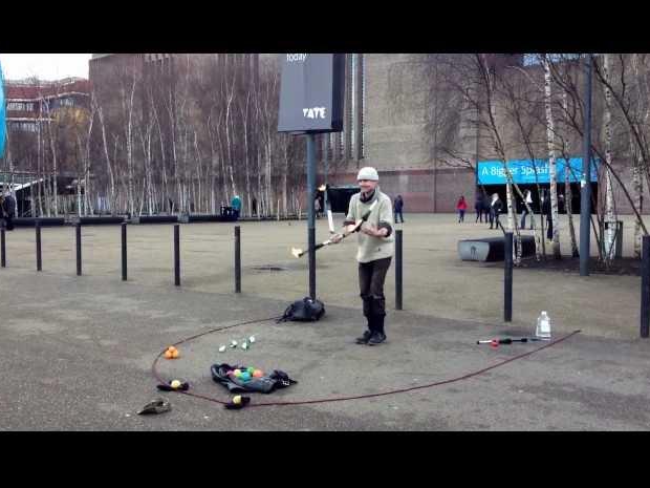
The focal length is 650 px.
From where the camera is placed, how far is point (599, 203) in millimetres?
14585

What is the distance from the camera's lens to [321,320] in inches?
322

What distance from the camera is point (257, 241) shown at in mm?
21965

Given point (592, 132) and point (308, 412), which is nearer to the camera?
point (308, 412)

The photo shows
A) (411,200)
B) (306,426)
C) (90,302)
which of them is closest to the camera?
(306,426)

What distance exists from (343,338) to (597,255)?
10.2 metres

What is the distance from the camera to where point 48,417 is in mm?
4516

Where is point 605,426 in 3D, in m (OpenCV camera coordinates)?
(1.87, 1.22, 4.29)

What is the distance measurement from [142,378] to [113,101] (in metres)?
41.9

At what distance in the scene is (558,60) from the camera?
12.1m

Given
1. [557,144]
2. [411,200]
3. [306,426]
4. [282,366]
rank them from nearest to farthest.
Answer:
[306,426], [282,366], [557,144], [411,200]

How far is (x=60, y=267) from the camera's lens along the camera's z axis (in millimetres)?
14256

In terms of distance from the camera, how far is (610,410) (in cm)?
462

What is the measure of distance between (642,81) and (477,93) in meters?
3.45

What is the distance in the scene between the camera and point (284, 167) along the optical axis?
4744 centimetres

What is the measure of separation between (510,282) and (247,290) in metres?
4.53

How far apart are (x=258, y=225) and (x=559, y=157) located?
23649 millimetres

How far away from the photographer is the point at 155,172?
4761cm

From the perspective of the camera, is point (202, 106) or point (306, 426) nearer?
point (306, 426)

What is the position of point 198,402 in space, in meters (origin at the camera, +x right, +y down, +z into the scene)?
(-0.97, 1.21, 4.95)

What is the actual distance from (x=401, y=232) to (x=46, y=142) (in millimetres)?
35722

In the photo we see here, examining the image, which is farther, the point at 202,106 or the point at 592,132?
the point at 202,106

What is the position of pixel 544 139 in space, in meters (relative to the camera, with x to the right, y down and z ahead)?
(5.65, -2.69, 16.56)
